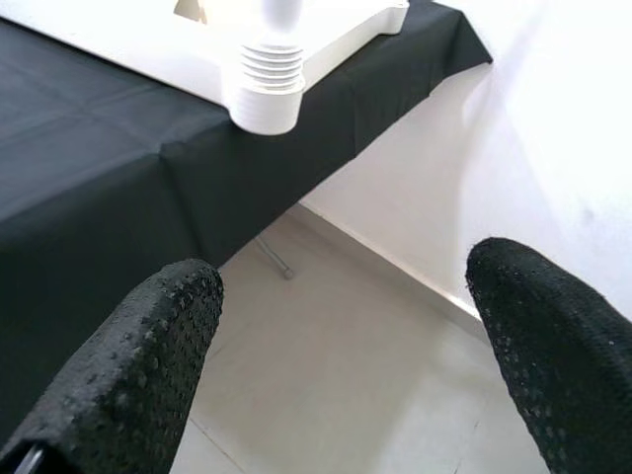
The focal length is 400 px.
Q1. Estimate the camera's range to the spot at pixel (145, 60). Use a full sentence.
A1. The distance between the lens and the spot at pixel (145, 60) is 336 mm.

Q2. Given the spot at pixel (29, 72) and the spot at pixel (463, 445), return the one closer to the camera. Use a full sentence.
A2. In the comparison between the spot at pixel (29, 72) and the spot at pixel (463, 445), the closer to the camera is the spot at pixel (29, 72).

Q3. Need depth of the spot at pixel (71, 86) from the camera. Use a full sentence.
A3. From the viewpoint of this photo, the spot at pixel (71, 86) is 309 mm away.

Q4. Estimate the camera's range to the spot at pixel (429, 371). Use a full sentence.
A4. The distance between the camera and the spot at pixel (429, 371) comes out to 928 mm.

